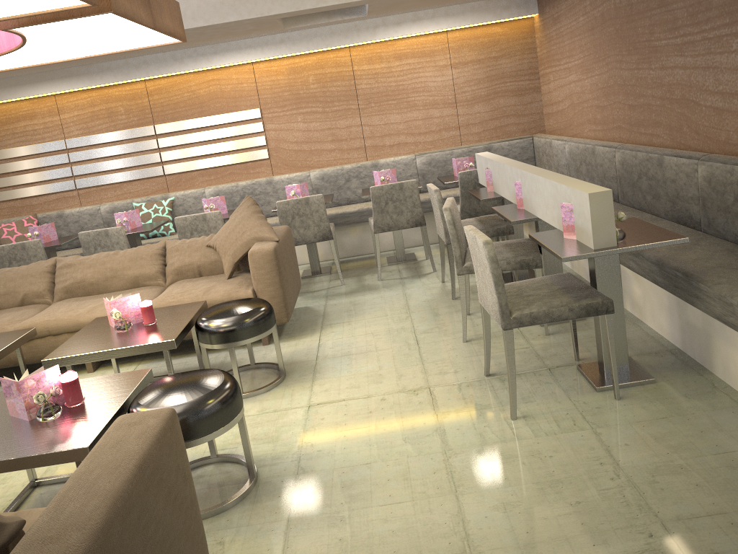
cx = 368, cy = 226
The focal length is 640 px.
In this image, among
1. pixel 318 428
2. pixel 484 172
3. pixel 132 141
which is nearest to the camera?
pixel 318 428

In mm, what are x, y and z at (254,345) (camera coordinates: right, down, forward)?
(-734, 755, 4069)

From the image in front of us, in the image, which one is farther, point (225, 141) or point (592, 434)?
point (225, 141)

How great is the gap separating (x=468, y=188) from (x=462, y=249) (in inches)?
62.3

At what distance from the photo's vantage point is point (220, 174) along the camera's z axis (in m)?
6.44

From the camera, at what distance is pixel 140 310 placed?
348 centimetres

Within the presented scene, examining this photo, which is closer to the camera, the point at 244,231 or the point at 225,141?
the point at 244,231

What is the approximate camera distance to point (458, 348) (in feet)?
11.4

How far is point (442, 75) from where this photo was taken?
248 inches

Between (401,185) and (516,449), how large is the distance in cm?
281

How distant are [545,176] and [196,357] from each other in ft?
7.86

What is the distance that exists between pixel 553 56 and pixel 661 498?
14.9 feet

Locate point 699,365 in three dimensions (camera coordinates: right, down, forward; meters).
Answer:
(1.48, 0.62, 2.85)

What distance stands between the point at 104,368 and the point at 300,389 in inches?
61.4

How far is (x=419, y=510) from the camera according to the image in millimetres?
2153

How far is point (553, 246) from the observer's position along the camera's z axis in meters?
2.71

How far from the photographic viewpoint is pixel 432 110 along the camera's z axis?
636 centimetres

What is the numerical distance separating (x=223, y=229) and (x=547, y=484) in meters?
2.77

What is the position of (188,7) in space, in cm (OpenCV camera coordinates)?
(-140, -169, 493)

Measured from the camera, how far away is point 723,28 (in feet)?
10.3

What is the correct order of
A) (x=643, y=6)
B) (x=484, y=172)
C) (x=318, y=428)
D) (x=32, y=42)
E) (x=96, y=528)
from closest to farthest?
(x=96, y=528) → (x=318, y=428) → (x=32, y=42) → (x=643, y=6) → (x=484, y=172)

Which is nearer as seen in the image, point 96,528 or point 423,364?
point 96,528

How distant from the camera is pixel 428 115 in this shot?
637 cm
